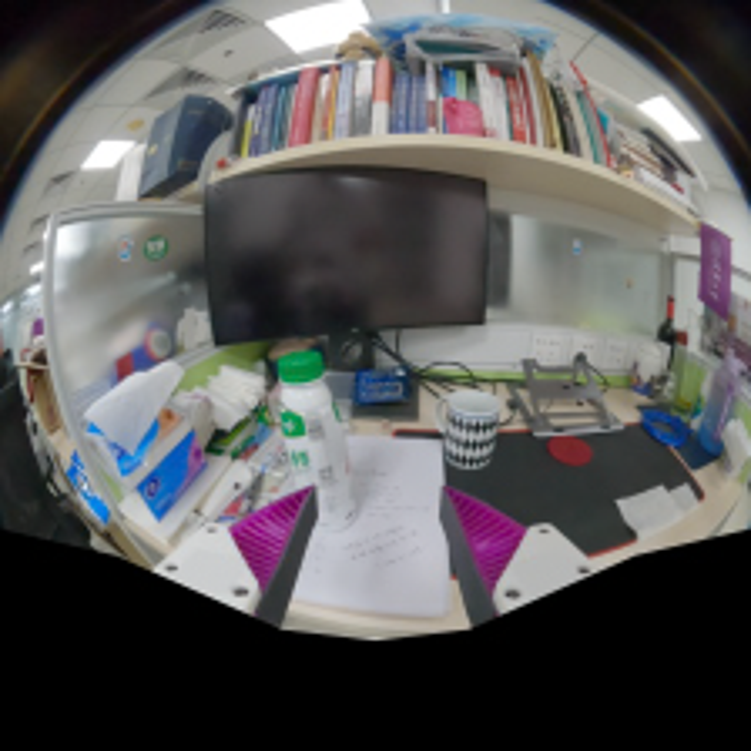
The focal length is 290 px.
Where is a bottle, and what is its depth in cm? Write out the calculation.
Location: (310, 427)
Endpoints: (290, 447), (343, 434)
Span in the image = sqrt((343 - 290)**2 + (447 - 434)**2) = 55 px
Physical span ~ 5.3 cm
Distance = focal length * physical span / span in the image = 290 * 5.3 / 55 = 27.9 cm
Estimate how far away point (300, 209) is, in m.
0.547
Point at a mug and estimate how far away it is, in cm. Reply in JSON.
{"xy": [471, 424], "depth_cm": 41.2}
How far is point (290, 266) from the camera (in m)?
0.590
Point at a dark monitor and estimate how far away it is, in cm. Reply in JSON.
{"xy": [343, 249], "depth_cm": 60.1}
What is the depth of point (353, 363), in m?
0.767
